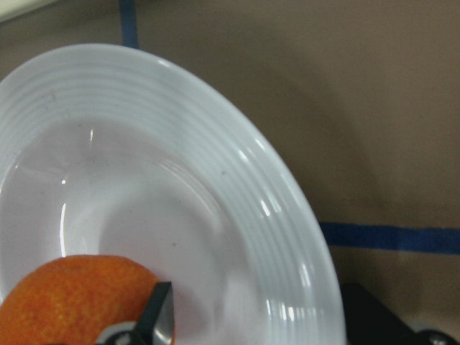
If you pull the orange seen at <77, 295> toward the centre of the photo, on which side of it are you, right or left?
Right.
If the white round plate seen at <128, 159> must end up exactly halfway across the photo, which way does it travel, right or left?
Right.
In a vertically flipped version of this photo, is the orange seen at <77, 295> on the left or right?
Left.
